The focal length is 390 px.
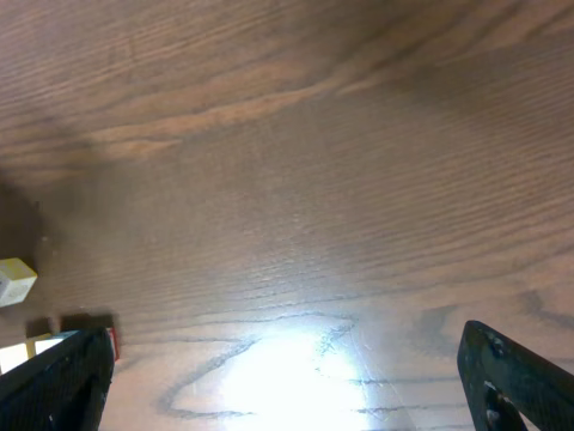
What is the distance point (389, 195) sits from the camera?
306mm

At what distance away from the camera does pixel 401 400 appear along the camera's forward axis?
30.4 cm

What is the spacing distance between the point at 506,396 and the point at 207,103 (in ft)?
1.02

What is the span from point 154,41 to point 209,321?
0.833 ft

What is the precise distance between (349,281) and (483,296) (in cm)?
9.9

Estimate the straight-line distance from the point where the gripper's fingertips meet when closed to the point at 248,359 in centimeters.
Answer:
25.0

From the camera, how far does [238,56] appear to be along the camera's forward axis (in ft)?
1.08

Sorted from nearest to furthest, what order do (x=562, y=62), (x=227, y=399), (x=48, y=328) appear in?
1. (x=562, y=62)
2. (x=227, y=399)
3. (x=48, y=328)

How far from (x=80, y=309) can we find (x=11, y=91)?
226 mm

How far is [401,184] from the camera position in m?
0.30

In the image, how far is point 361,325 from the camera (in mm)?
310

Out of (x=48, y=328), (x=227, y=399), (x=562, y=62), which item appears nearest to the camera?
(x=562, y=62)

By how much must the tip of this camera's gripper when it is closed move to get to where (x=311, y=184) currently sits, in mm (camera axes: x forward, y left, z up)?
(222, -22, 59)

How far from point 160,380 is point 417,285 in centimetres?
23.6

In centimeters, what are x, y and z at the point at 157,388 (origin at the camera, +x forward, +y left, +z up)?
(34.3, 11.6, -15.4)

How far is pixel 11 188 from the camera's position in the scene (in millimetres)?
374

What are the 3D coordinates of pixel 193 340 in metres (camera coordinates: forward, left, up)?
(0.337, 0.082, -0.109)

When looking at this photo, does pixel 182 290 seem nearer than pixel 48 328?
Yes

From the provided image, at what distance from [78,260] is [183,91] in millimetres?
185

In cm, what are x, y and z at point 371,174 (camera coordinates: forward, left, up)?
(30.8, -6.6, 3.3)

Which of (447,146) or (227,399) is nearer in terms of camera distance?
(447,146)

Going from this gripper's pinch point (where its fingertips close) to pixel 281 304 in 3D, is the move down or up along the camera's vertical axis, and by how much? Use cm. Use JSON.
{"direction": "down", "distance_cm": 3.9}

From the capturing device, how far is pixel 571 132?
28.2 cm

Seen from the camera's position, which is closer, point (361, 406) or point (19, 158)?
point (361, 406)

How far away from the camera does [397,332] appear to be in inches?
11.98

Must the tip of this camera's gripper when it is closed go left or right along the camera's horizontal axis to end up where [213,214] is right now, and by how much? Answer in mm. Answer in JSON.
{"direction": "left", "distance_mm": 61}

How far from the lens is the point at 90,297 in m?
0.36
